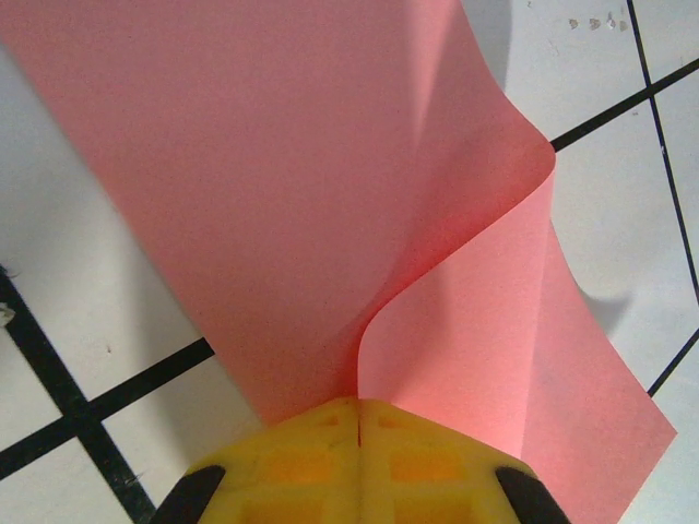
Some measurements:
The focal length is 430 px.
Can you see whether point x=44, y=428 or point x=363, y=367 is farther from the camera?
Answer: Between point x=44, y=428 and point x=363, y=367, the object deeper in the scene is point x=363, y=367.
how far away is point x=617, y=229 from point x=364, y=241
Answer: The direct distance between point x=364, y=241 and point x=617, y=229 works out to 103 mm.
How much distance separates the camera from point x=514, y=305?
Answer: The distance between the camera and point x=514, y=305 comes out to 116 mm.
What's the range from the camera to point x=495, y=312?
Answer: The distance between the camera and point x=495, y=312 comes out to 112 mm.
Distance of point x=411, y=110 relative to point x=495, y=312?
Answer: Straight-line distance, point x=495, y=312 to point x=411, y=110: 55 mm.
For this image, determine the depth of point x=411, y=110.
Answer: From the lens, point x=411, y=110 is about 103 mm away.
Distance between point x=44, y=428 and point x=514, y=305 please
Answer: Between point x=44, y=428 and point x=514, y=305, the distance is 106 mm.
